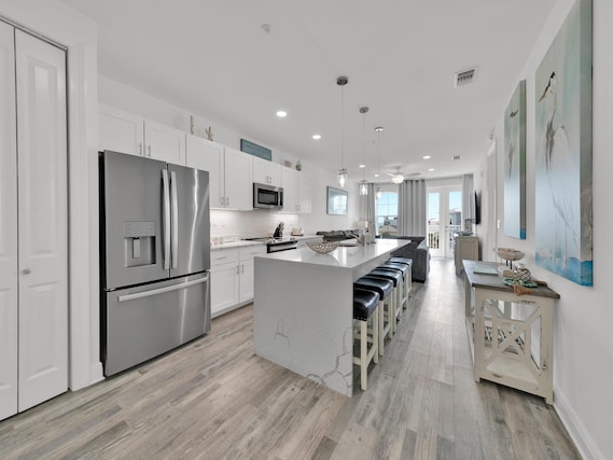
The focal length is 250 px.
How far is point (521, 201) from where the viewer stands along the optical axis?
7.38 feet

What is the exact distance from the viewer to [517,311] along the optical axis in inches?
107

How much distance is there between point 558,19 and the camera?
169 centimetres

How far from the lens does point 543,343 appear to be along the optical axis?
171cm

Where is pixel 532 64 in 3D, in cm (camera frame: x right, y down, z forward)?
(187, -138, 215)

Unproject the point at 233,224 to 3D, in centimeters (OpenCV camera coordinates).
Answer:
(-123, -9, 404)

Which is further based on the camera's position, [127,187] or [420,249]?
[420,249]

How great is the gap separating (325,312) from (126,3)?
2.58 m

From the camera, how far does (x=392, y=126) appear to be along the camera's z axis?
3.78 m

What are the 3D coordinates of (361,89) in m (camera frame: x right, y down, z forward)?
(0.59, -1.54, 2.74)

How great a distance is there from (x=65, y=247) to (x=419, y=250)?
4.99m

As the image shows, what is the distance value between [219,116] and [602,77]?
351 cm

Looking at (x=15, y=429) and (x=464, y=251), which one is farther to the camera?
(x=464, y=251)

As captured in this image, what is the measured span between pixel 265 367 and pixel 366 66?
2.84m

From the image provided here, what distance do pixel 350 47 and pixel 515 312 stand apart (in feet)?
10.3

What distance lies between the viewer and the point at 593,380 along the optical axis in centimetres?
130

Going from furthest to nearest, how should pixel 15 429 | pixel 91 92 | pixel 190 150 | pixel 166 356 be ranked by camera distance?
pixel 190 150
pixel 166 356
pixel 91 92
pixel 15 429

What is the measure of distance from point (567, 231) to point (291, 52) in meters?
2.30

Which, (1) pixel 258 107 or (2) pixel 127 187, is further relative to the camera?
(1) pixel 258 107

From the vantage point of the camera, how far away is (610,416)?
117cm

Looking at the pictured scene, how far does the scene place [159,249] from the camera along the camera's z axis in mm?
2142

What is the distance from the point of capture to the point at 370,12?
173cm

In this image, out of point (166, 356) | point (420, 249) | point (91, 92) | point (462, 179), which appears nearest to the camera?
point (91, 92)
